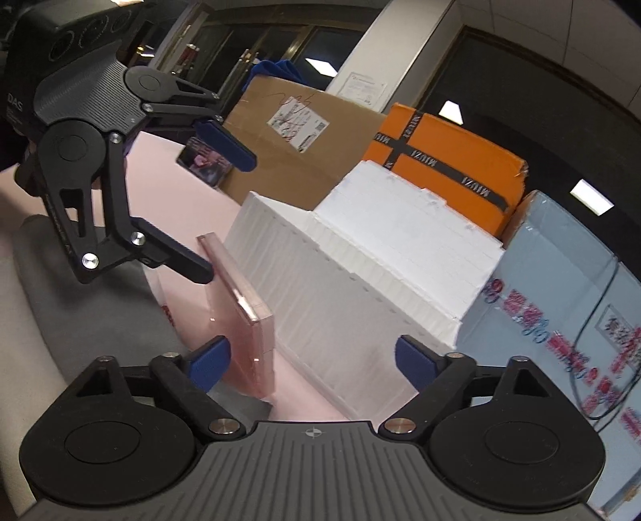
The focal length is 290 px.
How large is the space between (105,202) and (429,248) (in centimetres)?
29.2

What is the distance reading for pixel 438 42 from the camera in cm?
159.4

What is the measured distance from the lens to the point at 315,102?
51.0 centimetres

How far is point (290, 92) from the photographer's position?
1.782 ft

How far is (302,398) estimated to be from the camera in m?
0.21

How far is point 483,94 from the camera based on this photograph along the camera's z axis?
200.4 cm

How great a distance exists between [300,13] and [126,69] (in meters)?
3.77

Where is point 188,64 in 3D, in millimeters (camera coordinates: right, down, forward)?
(-1792, -2986, 3389)

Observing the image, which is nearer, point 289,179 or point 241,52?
point 289,179

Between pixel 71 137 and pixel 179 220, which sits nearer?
pixel 71 137

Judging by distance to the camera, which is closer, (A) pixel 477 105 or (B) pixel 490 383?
(B) pixel 490 383

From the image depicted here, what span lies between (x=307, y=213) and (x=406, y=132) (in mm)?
178

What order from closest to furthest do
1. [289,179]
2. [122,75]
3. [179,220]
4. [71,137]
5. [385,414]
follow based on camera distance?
[71,137] → [122,75] → [385,414] → [179,220] → [289,179]

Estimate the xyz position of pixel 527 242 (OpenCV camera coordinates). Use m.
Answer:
(0.263, -0.031, 0.294)

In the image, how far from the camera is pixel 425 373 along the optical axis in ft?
0.35

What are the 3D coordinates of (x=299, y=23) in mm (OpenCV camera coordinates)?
(-135, -2811, 2594)

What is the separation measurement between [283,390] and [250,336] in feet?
0.28

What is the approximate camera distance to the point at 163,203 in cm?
38.9

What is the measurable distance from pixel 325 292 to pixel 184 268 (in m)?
0.11

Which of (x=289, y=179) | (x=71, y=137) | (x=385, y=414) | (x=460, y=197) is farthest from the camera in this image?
(x=289, y=179)

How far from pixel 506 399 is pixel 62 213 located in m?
0.17

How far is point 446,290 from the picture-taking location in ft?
0.93

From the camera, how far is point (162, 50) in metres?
3.25
